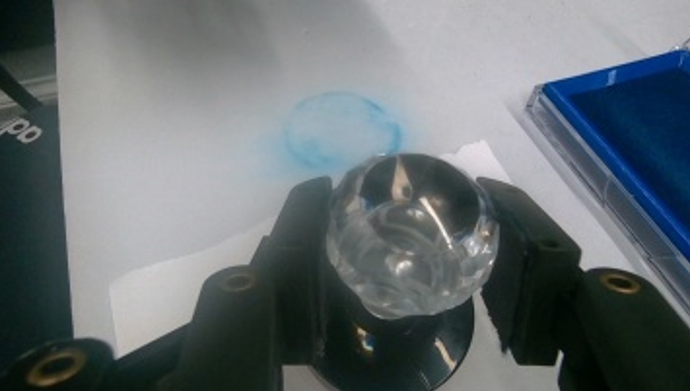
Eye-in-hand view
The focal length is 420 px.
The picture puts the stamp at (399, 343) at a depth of 3.9 inches.
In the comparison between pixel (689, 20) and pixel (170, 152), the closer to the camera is pixel (170, 152).
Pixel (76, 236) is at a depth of 5.8 inches.
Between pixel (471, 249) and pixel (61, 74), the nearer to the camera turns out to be pixel (471, 249).
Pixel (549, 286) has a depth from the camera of 2.9 inches.
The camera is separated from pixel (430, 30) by 8.6 inches.
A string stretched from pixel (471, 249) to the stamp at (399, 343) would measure 1.3 inches.
